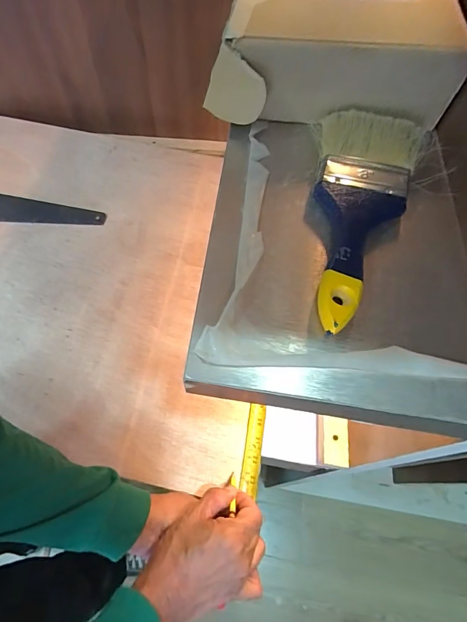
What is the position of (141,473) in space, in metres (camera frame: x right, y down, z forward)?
(-0.126, 0.217, 0.463)

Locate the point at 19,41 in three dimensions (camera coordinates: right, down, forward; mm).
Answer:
(-419, -528, 628)

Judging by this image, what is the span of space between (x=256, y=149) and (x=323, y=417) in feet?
1.161

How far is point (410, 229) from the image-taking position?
1.020 feet

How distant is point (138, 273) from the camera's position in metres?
0.590

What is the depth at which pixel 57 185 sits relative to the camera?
25.03 inches

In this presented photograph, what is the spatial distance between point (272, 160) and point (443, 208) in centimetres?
15.0

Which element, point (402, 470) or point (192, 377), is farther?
point (402, 470)

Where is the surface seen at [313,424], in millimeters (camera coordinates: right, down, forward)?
(105, 156, 512)

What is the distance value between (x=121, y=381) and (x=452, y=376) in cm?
40.4

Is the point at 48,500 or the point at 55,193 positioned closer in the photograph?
the point at 48,500

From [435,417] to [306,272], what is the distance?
4.94 inches

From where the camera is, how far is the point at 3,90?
2.252 feet

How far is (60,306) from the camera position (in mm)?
544

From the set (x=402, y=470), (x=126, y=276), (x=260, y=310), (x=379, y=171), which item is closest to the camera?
(x=260, y=310)

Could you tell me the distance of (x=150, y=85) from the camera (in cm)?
68.0

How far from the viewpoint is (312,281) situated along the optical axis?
0.281m

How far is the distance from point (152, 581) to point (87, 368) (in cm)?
28.1

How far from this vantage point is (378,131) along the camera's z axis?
12.93 inches

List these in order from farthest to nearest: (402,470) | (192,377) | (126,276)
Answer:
(402,470)
(126,276)
(192,377)

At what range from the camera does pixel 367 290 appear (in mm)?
278

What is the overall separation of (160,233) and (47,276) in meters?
0.209

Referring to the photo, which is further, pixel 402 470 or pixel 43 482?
pixel 402 470
